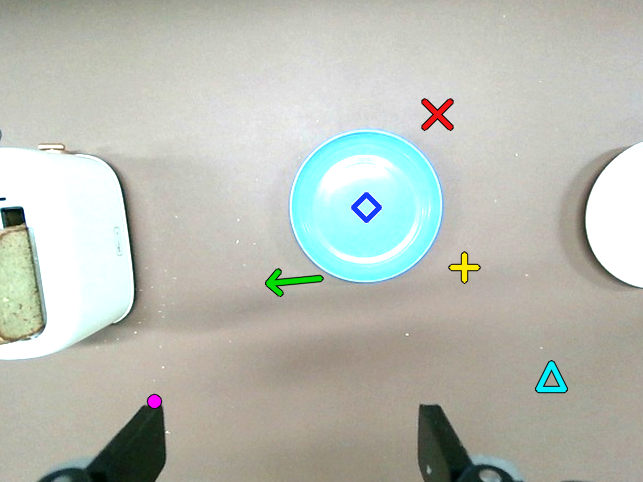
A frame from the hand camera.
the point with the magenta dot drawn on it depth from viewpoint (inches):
24
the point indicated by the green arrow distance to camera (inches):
24
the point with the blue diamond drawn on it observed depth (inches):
23
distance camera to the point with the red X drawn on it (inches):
23
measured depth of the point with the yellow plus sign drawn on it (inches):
23
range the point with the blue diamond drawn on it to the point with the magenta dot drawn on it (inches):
16
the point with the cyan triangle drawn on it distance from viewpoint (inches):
24
